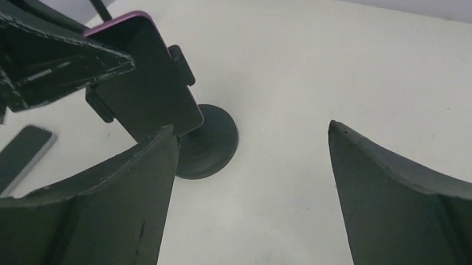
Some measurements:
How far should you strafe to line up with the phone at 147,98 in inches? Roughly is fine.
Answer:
Left 4 inches
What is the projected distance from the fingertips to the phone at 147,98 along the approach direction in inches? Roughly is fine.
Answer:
4 inches
